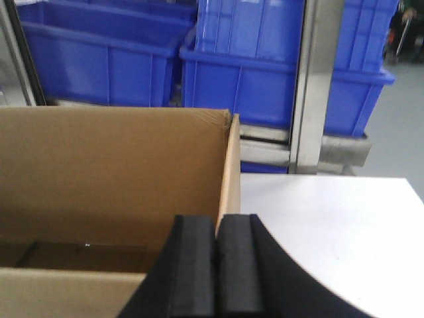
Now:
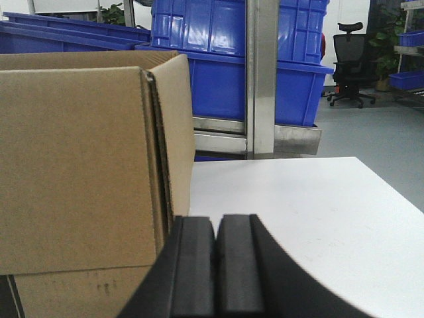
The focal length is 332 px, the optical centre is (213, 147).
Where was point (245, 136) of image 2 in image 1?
[289, 148]
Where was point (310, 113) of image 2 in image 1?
[361, 124]
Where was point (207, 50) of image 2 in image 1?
[255, 55]
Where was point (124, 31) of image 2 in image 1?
[167, 9]
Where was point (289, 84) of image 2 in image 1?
[342, 93]
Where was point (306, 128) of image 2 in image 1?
[355, 139]
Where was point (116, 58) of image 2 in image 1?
[165, 112]
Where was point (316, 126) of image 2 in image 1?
[366, 136]
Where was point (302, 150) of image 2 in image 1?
[348, 160]
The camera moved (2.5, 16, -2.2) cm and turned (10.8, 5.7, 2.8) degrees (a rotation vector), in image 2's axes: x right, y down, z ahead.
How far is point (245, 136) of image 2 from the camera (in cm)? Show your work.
Match in image 1: (289, 148)
Lens distortion: small
Corrected for the turn = (289, 148) rotated by (-10.8, -5.7, -2.8) degrees = (257, 208)
Shift in y = 208 - 136 = 72 px
Pixels from centre = 208 - 147 = 61 px
Depth = (focal length * move down - pixels from centre * move ahead) / shift = (332 * 16 - 61 * (-2.2)) / 72 = (5312 - (-134.2)) / 72 = 5446.2 / 72 = 75.6 cm
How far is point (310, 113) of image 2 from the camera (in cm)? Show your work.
Match in image 1: (361, 124)
Lens distortion: small
Corrected for the turn = (361, 124) rotated by (-10.8, -5.7, -2.8) degrees = (324, 180)
Shift in y = 180 - 113 = 67 px
Pixels from centre = 180 - 147 = 33 px
Depth = (focal length * move down - pixels from centre * move ahead) / shift = (332 * 16 - 33 * (-2.2)) / 67 = (5312 - (-72.6)) / 67 = 5384.6 / 67 = 80.4 cm
